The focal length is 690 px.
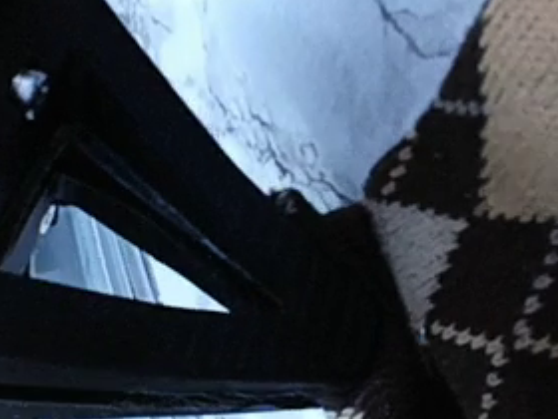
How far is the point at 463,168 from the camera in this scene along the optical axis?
0.09 m

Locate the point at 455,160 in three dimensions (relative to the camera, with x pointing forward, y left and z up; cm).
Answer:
(8.7, -2.3, 0.6)

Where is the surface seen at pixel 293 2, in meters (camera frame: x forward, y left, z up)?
(0.149, -0.003, 0.046)

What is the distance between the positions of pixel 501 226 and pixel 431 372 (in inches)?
1.02

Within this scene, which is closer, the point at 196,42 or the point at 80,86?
the point at 80,86

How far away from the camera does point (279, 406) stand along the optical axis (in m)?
0.10

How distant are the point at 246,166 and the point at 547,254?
11.0 centimetres

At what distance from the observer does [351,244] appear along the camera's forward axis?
0.11 metres

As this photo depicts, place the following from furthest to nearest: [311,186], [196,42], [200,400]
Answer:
[196,42] > [311,186] > [200,400]

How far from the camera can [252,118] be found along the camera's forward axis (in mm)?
171

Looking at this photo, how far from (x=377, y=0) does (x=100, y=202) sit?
61 mm

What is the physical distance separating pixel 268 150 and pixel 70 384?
90 mm

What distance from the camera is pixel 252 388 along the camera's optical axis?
9.3 cm

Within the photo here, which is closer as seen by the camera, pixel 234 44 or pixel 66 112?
pixel 66 112

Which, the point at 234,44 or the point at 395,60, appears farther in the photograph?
the point at 234,44

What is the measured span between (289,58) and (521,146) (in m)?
0.08

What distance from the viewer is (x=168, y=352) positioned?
0.09 meters

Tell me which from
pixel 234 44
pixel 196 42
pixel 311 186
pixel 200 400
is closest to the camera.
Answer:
pixel 200 400

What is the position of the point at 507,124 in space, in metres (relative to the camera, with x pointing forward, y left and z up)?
(0.077, -0.027, 0.010)

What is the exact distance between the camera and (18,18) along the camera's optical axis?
9.2 cm

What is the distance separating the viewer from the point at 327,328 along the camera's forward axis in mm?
100

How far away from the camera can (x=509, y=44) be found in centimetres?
7.4

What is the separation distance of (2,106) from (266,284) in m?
0.04
